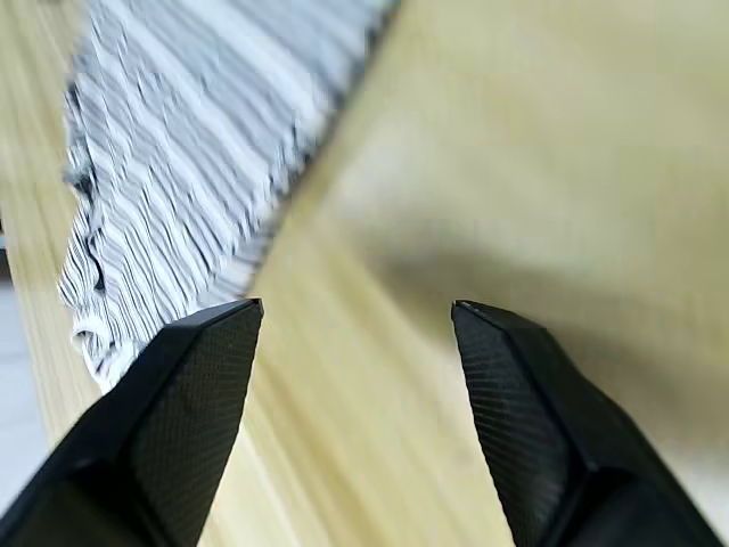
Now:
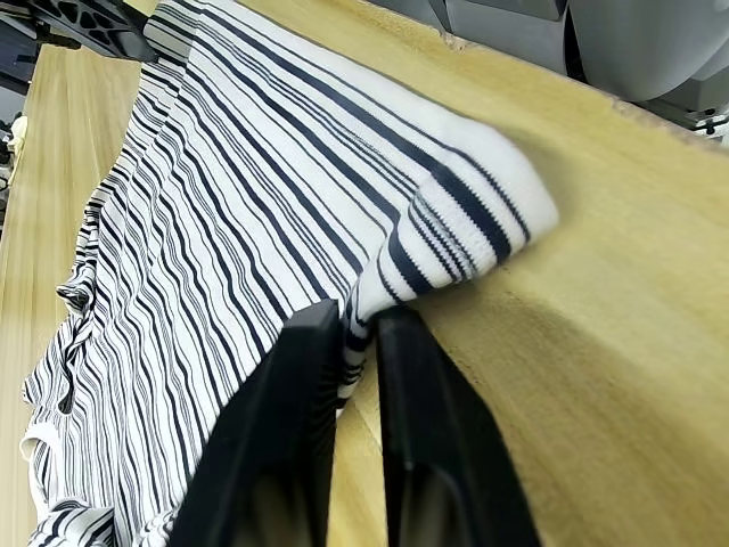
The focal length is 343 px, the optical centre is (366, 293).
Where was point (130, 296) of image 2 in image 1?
[125, 162]
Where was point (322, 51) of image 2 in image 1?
out of view
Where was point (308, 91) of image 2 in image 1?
out of view
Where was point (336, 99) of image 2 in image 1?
out of view
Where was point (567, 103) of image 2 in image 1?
out of view
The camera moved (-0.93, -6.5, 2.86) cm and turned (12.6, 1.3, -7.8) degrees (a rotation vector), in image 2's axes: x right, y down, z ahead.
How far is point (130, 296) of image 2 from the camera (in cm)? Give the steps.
Same point in image 1: (125, 162)
Lens distortion: small
With the camera's turn undone = (125, 162) rotated by (-12.6, -1.3, 7.8) degrees = (144, 212)
Disparity in y = 212 - 296 = -84 px
Pixels from centre = 212 - 293 = -81 px
Depth = (focal length · move down - pixels from centre · move ahead) / disparity = (343 · (-6.5) - (-81) · 2.86) / (-84) = (-2229.5 - (-231.66)) / (-84) = -1997.84 / (-84) = 23.8 cm
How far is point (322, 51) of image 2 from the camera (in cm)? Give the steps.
Same point in image 1: out of view, so can't triangulate
Depth by eye ≈ 13.9 cm
